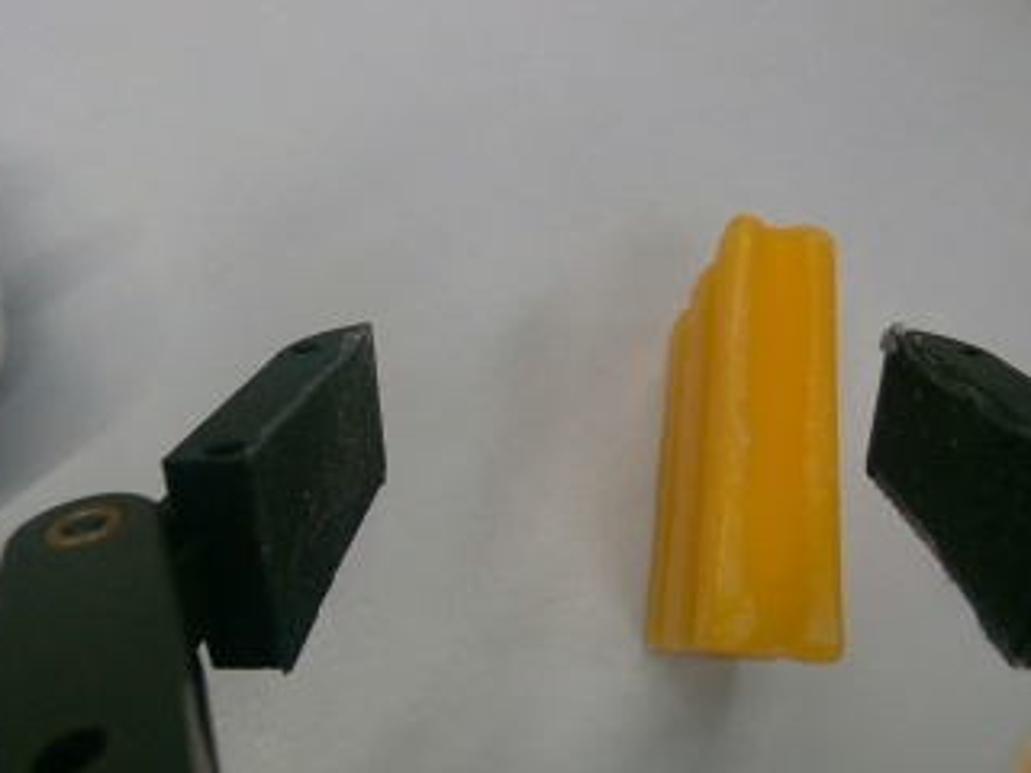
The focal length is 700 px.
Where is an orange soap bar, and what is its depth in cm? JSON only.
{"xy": [745, 520], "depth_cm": 15.0}
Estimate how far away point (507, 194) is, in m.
0.257
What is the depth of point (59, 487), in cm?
20.2
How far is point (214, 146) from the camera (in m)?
0.252
